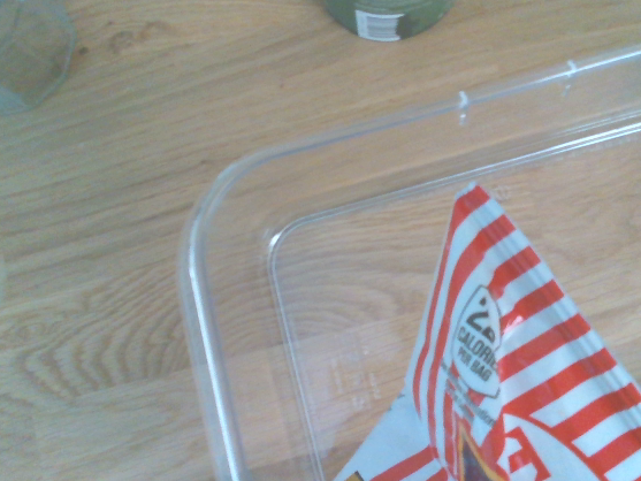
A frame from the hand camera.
Tell me how far into the scene pixel [612, 203] sits, measured from the camera.
1) 6.2 in
2) 12.5 in
Answer: 2
Based on this photo, what's the distance between the container at [203, 333] and pixel [612, 203]?
1) 36.2 in
2) 16.8 in
3) 7.8 in
4) 3.6 in
Answer: 3
The container at [203, 333] is how far from the camera?
1) 12.9 in
2) 18.7 in
3) 8.9 in
4) 27.1 in
Answer: 1
So how far away from us is pixel [340, 115] in this picture?
1) 13.0 in
2) 23.7 in
Answer: 1
Is pixel [403, 314] less than 9.1 in from the camera?
1) Yes
2) No
Answer: 2
Length of the straight line joining pixel [556, 200] and pixel [223, 414]?
1) 2.3 in
2) 7.2 in
3) 3.4 in
4) 4.9 in
Answer: 2
